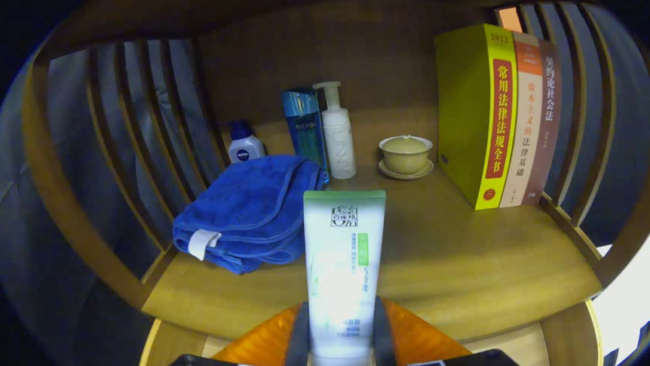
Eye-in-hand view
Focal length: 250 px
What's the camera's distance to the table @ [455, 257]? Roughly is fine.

approx. 216 mm

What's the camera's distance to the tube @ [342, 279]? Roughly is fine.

approx. 109 mm

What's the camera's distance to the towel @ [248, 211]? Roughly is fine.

approx. 251 mm

